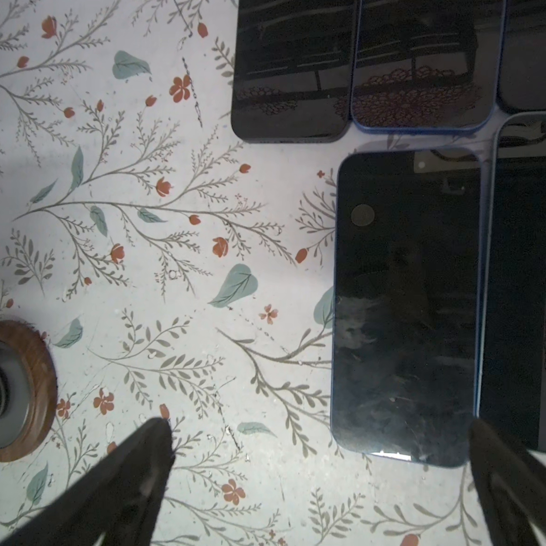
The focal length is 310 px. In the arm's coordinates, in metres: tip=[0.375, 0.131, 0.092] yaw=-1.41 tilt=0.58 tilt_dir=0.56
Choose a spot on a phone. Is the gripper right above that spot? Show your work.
Phone: pixel (294, 48)
Where the gripper would land: (356, 372)
Error right in the picture: about -0.035 m
Error up in the picture: about 0.171 m
Picture right, in the arm's axes = (cos(yaw), sin(yaw)) = (cos(-1.41), sin(-1.41)) = (0.160, -0.987)
Picture up, in the arm's axes = (-sin(yaw), cos(yaw)) = (0.987, 0.160)
Move = error right * picture right + error up * picture up = -0.035 * (0.160, -0.987) + 0.171 * (0.987, 0.160) = (0.163, 0.062) m
Goal = tip + move = (0.375, 0.131) + (0.163, 0.062) = (0.538, 0.193) m
Length of the move = sqrt(0.163^2 + 0.062^2) = 0.174 m
Lined up (within 0.02 m)? 0.174 >= 0.02, so no
